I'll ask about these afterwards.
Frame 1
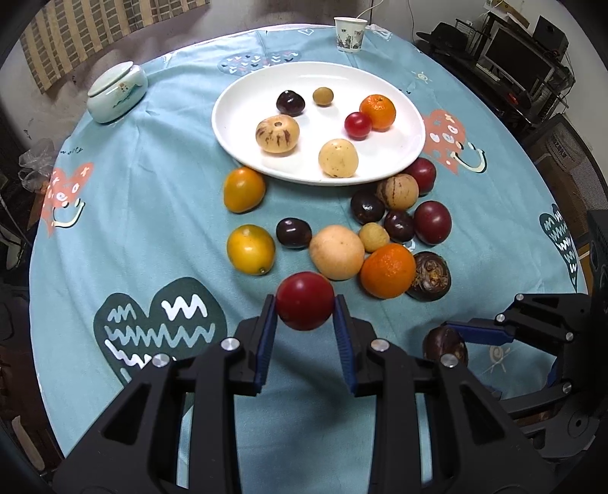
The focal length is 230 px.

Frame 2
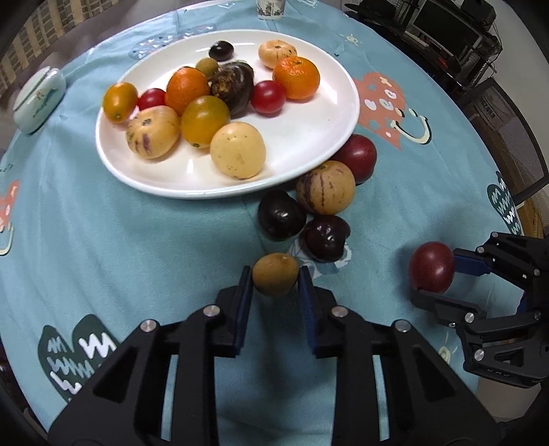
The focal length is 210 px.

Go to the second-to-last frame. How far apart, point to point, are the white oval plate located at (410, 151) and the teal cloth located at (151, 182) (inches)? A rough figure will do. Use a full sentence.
The real-world distance between the white oval plate located at (410, 151) and the teal cloth located at (151, 182) is approximately 12 inches.
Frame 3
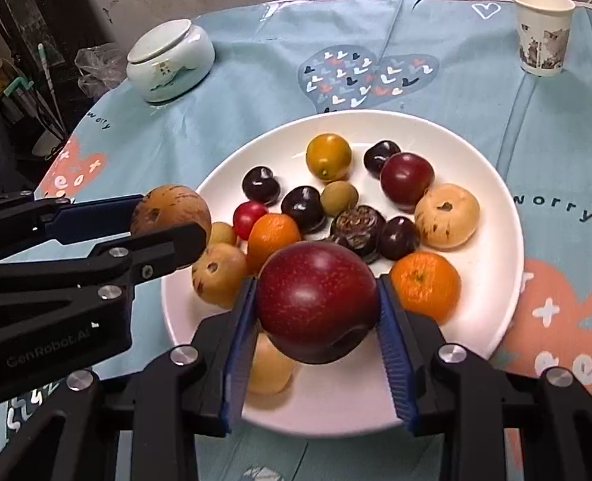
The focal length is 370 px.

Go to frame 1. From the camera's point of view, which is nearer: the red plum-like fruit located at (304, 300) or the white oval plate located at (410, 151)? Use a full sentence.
Between the red plum-like fruit located at (304, 300) and the white oval plate located at (410, 151), the one closer to the camera is the red plum-like fruit.
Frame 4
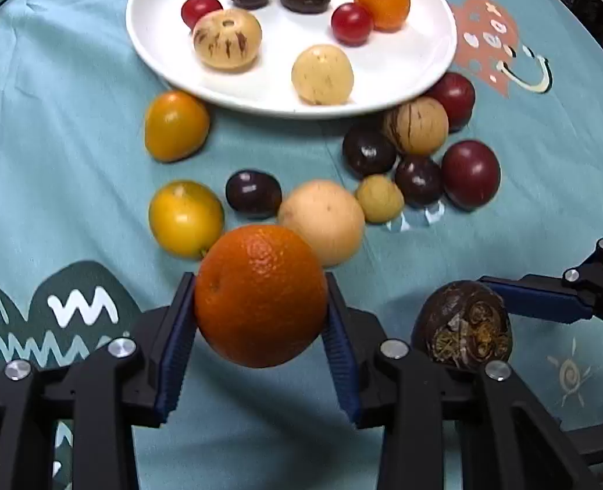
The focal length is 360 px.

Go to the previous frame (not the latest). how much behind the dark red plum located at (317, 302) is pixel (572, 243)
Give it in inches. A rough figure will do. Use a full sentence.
Behind the dark red plum located at (317, 302), at a greater camera distance, sits pixel (572, 243), by 4 inches.
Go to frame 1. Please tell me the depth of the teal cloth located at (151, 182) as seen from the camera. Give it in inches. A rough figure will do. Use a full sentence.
The camera sees the teal cloth located at (151, 182) at a depth of 9 inches.
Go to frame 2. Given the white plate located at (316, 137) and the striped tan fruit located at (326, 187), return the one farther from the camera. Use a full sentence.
Comparing the striped tan fruit located at (326, 187) and the white plate located at (316, 137), the more distant object is the white plate.
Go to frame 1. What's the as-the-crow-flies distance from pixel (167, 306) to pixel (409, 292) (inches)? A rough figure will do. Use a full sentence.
The segment joining pixel (167, 306) and pixel (409, 292) has a length of 8 inches.
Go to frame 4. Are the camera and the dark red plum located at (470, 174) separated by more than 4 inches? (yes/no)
Yes
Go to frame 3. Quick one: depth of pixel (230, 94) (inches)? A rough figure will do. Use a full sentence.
Pixel (230, 94) has a depth from the camera of 17 inches.
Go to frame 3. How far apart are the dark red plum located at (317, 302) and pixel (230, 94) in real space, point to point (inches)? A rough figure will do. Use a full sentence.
The straight-line distance between the dark red plum located at (317, 302) and pixel (230, 94) is 16 inches.
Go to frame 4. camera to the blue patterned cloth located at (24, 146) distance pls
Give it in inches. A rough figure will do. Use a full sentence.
The distance between the camera and the blue patterned cloth located at (24, 146) comes out to 7 inches.
